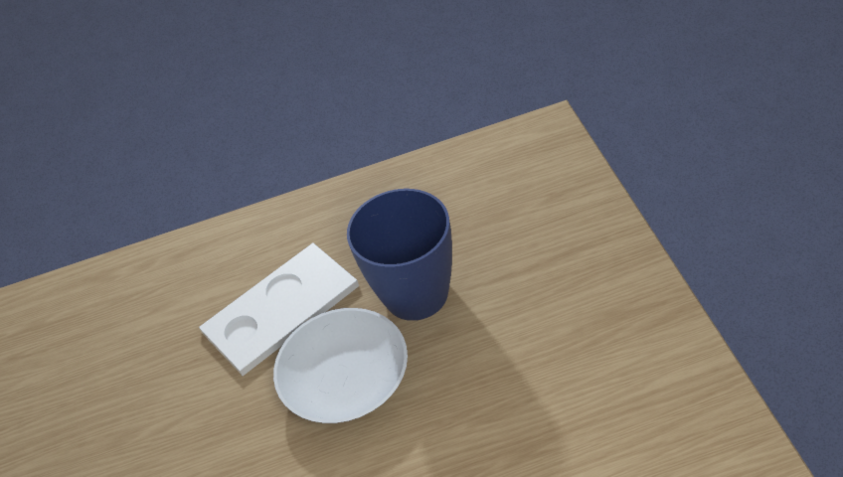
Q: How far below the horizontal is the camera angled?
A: Approximately 48°
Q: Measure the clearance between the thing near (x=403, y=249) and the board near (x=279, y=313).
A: Approximately 1.0 inches
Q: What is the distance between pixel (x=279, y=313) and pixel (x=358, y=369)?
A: Approximately 4.2 inches
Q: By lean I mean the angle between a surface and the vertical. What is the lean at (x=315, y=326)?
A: Approximately 38°
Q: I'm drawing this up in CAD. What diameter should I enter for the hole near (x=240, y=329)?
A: Approximately 1.3 inches
